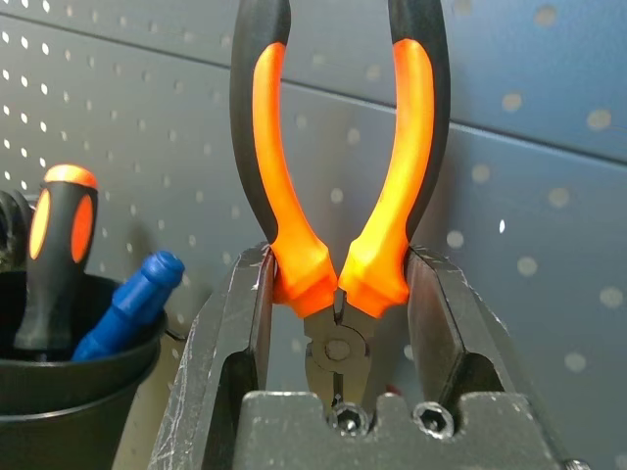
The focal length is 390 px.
The surface at (111, 197) or the surface at (384, 163), farther from camera?
Answer:
Looks like the surface at (111, 197).
The surface at (154, 395) or the surface at (596, 234), farther from camera?
Answer:
Looks like the surface at (154, 395).
The surface at (539, 289) or the surface at (87, 208), farther from camera?
Answer:
Looks like the surface at (87, 208).
Report the depth value at the surface at (421, 80). Roughly is fine.
Answer:
107 millimetres or so.
